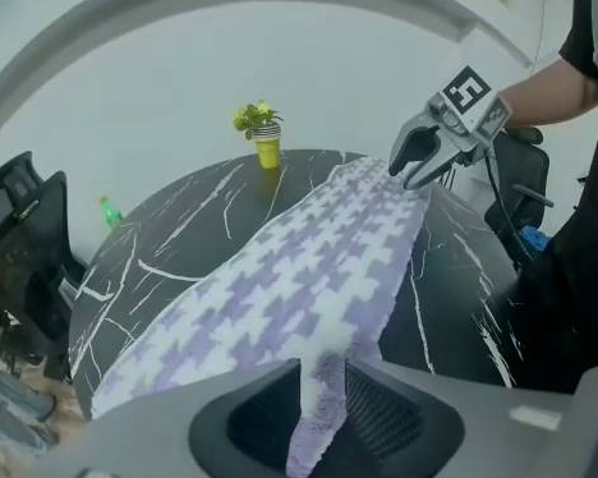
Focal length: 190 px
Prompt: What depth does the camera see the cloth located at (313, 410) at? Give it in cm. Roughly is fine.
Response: 11

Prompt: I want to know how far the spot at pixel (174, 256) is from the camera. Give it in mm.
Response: 268

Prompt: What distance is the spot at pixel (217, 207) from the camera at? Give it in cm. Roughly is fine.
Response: 37

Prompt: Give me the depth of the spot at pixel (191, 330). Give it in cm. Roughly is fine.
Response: 16

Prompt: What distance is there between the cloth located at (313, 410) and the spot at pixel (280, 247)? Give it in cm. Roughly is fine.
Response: 18

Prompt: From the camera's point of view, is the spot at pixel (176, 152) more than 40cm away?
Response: Yep

